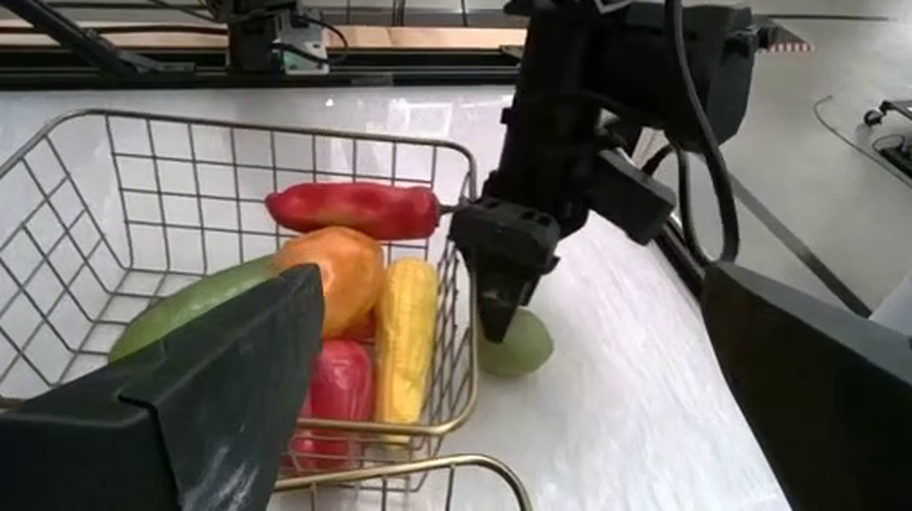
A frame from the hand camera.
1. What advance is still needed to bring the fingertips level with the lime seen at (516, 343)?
About 9.7 in, forward only.
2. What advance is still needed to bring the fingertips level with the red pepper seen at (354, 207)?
About 9.5 in, forward only.
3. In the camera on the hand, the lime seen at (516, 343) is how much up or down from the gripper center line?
Just 7.3 in down.
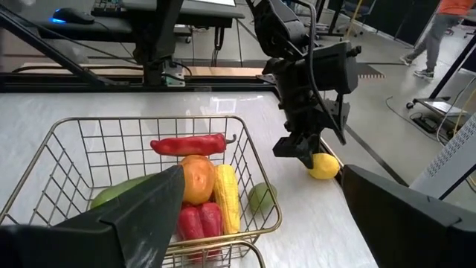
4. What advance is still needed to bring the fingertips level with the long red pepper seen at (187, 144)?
About 10.2 in, forward only.
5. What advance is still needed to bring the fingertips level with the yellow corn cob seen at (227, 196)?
About 8.6 in, forward only.
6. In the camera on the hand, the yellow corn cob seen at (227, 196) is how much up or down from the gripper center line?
Just 6.4 in down.
